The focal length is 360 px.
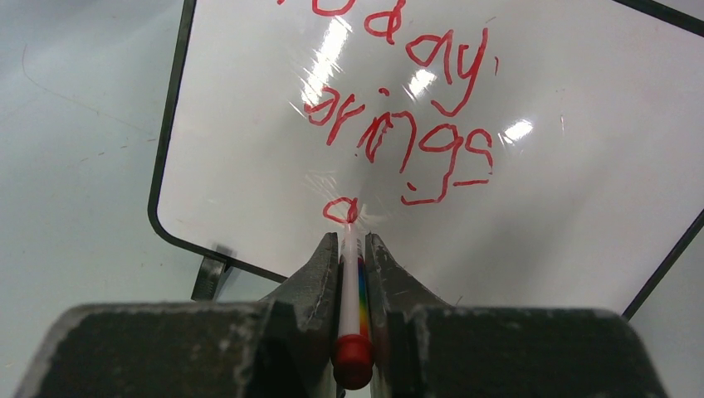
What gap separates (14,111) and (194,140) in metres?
0.175

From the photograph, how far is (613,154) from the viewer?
0.186m

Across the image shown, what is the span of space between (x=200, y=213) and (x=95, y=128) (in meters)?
0.134

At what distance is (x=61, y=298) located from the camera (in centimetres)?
21.2

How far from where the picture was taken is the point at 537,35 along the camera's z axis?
0.171 m

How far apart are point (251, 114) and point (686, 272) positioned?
39.9cm

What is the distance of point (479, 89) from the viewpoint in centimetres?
18.1

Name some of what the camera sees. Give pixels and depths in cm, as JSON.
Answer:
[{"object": "marker", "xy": [350, 283], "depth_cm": 10.4}]

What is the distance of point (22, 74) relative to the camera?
27.5 cm

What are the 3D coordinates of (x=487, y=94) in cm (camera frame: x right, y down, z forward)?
(6.8, -5.4, 18.1)

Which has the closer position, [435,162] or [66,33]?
[435,162]

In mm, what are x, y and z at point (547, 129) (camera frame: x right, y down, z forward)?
(100, -37, 184)

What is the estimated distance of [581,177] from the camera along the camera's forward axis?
191mm

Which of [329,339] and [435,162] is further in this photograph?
[435,162]

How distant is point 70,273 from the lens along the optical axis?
0.220m

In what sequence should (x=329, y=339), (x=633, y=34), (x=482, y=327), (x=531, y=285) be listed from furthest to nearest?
1. (x=531, y=285)
2. (x=633, y=34)
3. (x=329, y=339)
4. (x=482, y=327)

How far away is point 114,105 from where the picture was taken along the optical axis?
0.279 metres

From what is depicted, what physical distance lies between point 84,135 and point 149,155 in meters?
0.049
